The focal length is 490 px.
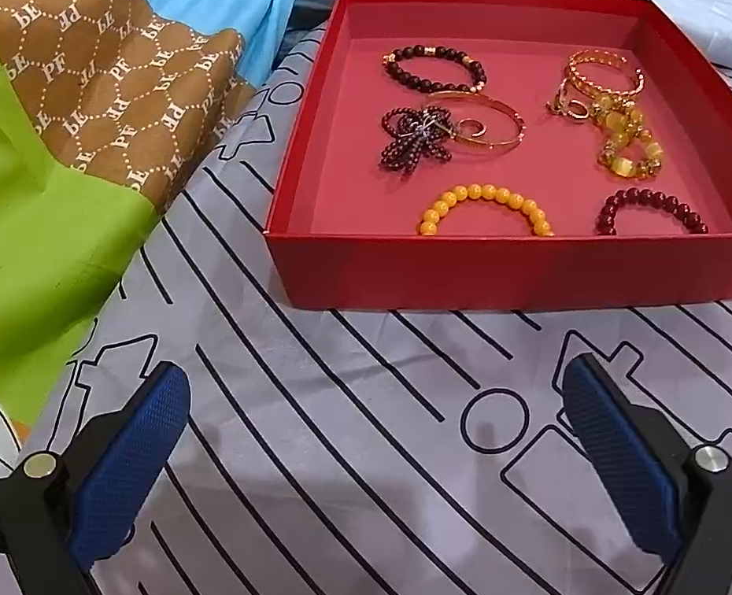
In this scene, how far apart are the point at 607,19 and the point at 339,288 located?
29.6 centimetres

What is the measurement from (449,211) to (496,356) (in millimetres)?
77

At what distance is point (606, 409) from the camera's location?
0.298 ft

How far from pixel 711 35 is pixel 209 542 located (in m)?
0.459

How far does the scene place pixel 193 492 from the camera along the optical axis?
164mm

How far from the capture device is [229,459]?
171 millimetres

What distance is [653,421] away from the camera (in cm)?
8.2

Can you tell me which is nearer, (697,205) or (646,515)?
(646,515)

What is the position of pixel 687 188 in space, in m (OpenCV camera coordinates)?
(0.182, -0.055, 0.225)

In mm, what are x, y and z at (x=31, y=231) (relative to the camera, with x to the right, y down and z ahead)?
(-173, -27, 206)

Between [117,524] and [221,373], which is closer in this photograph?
[117,524]

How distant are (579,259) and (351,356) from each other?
0.095 metres

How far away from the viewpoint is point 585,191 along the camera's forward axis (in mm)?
230

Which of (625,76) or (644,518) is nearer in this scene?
(644,518)

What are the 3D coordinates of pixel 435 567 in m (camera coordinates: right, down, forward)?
(0.023, 0.094, 0.147)

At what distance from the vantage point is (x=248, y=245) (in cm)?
22.5

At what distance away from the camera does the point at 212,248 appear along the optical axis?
0.225 m

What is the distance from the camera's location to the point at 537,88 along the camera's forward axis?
281 millimetres

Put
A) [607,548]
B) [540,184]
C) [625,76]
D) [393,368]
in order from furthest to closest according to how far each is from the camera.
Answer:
[625,76], [540,184], [393,368], [607,548]

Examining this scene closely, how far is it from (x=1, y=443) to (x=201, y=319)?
0.132 meters

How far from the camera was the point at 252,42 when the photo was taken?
31.9 centimetres

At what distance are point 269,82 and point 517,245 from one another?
23.4 cm

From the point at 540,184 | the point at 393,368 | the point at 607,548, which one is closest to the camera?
the point at 607,548
